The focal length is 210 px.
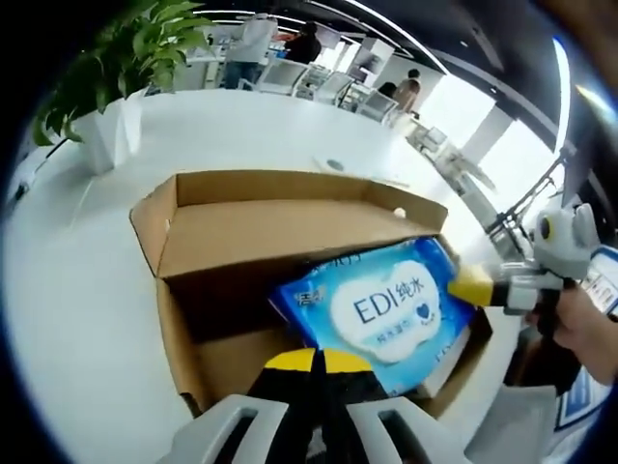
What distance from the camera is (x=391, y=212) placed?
0.30 m

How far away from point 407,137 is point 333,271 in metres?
4.88

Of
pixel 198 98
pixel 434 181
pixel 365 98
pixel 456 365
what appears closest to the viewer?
pixel 456 365

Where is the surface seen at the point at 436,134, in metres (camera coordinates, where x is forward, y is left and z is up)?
(3.345, -2.538, 2.529)

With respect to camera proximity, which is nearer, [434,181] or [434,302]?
[434,302]

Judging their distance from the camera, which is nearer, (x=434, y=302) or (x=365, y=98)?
(x=434, y=302)

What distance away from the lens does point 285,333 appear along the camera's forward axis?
0.595 ft

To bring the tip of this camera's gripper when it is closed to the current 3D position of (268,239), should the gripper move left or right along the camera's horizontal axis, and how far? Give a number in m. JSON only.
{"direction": "left", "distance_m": 0.034}

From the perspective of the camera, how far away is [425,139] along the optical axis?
3546mm

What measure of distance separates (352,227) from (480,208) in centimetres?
233.5

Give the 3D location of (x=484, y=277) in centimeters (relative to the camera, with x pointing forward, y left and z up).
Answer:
(14.9, -15.9, -2.5)

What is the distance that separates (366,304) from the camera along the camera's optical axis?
144 millimetres

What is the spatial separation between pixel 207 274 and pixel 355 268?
107 mm

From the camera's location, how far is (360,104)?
7.394ft

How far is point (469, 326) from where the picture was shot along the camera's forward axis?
0.641 ft

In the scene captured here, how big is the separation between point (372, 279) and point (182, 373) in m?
0.14

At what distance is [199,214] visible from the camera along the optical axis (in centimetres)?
17.9

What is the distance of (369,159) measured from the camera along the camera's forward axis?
51.3 cm

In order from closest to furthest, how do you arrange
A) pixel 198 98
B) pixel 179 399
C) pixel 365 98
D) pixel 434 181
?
pixel 179 399 → pixel 198 98 → pixel 434 181 → pixel 365 98

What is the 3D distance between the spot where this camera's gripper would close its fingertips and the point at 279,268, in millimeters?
47

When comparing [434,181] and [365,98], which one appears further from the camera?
[365,98]

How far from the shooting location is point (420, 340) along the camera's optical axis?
13.8 cm

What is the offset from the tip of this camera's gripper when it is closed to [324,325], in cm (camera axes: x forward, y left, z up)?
(0.1, -0.6, 0.3)

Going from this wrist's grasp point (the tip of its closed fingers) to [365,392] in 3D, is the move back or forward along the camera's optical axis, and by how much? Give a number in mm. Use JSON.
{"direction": "back", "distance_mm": 62}

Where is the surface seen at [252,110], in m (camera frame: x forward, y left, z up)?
(0.466, 0.195, 0.410)

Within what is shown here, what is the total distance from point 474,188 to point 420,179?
1.81 m

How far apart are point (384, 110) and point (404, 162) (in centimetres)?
248.5
